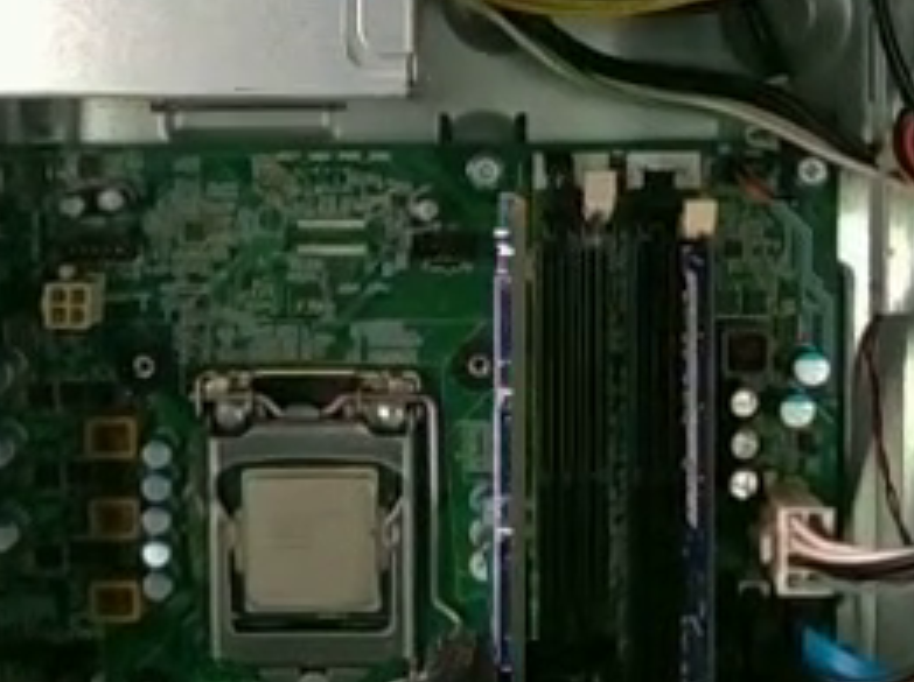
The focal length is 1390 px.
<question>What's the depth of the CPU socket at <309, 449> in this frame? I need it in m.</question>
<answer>0.30 m.</answer>
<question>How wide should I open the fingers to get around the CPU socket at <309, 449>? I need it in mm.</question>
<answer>45 mm.</answer>
